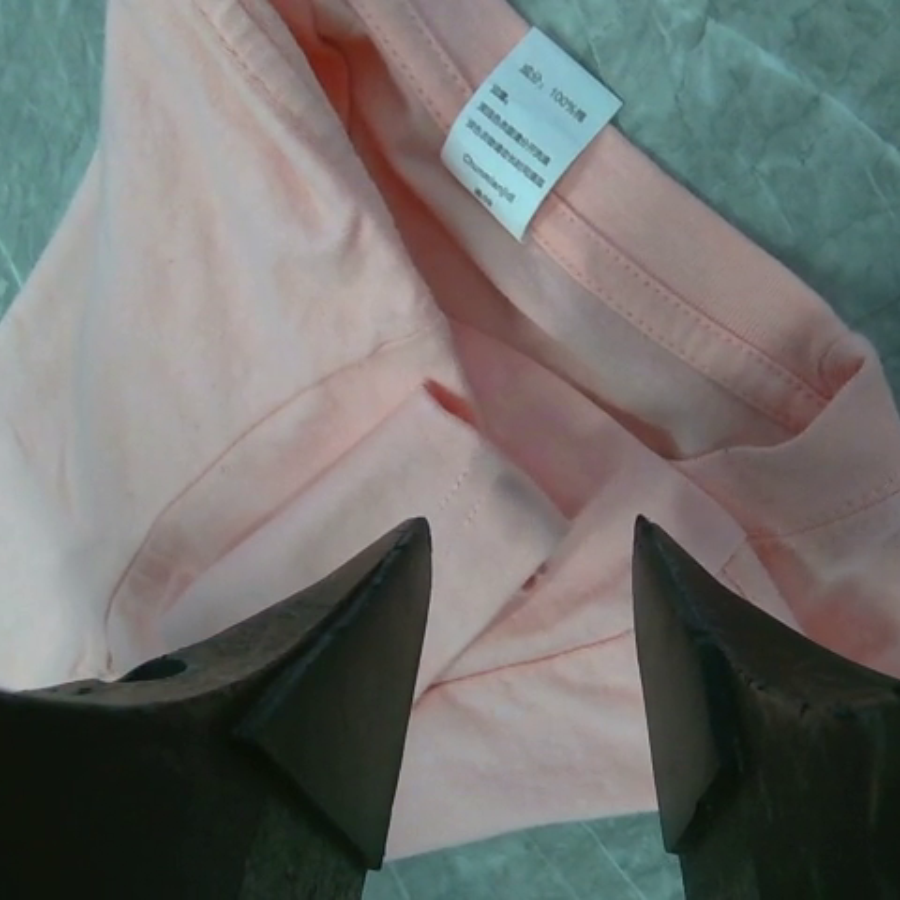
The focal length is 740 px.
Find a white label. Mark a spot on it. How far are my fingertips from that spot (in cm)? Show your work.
Where the fingertips would meet: at (529, 538), depth ≈ 14.9 cm
White label: at (542, 107), depth ≈ 14.9 cm
Ahead = object depth - fingertip depth = 14.9 - 14.9 = 0.0 cm
Right of the fingertips ≈ 0.3 cm
Down from the fingertips ≈ -8.7 cm
Straight-line distance = √(ahead² + right² + down²) = √(0.0² + 0.3² + (-8.7)²) = 8.7 cm
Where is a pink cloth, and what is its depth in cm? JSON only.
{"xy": [274, 345], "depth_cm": 18.2}
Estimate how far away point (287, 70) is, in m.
0.137
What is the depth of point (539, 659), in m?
0.200
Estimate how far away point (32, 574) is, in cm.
30.2
